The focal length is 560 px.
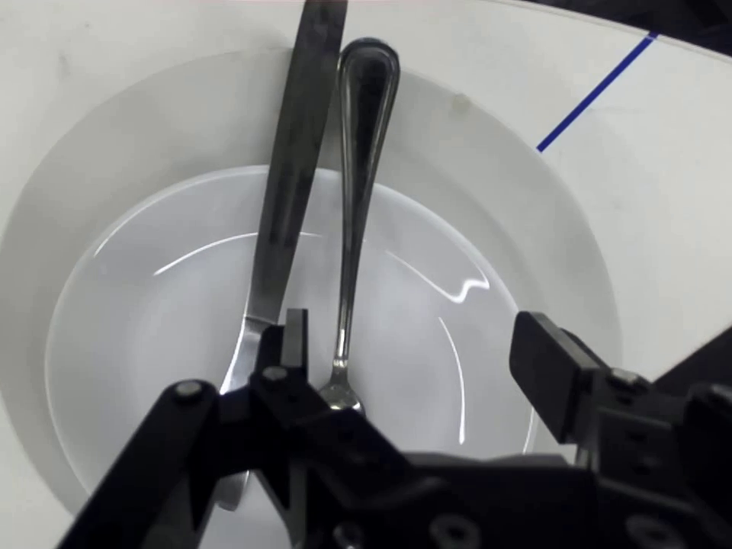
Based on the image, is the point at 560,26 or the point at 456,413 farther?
the point at 456,413

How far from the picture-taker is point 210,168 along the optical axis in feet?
0.634

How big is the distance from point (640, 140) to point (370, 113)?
0.103m

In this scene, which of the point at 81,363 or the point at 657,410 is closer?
the point at 657,410

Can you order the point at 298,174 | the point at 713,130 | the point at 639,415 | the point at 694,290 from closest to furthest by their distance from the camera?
the point at 639,415
the point at 298,174
the point at 713,130
the point at 694,290

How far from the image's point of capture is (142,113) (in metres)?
0.187

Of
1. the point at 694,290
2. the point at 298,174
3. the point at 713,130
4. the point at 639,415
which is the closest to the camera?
the point at 639,415

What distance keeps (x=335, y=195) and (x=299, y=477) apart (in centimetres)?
11.6

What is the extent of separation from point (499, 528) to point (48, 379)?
197 millimetres

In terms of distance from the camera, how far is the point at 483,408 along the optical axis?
0.223 m

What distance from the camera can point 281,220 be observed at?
0.189 metres

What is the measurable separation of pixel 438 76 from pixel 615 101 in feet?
0.204

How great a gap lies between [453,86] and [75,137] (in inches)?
5.37

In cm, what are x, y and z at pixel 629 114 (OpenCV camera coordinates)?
(9.2, -5.6, 20.6)

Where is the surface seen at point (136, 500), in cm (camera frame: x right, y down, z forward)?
(-3.5, 3.4, 8.2)

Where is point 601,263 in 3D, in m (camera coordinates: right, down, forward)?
(0.079, -0.004, 0.196)

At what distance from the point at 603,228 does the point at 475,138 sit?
6.9cm

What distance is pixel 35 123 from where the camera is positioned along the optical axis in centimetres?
21.1

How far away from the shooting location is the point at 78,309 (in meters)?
0.209

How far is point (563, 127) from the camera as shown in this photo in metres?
0.208

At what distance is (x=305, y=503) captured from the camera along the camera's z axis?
0.101 meters

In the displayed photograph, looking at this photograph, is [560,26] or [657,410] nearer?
[657,410]

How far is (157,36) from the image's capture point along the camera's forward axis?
20.1 centimetres
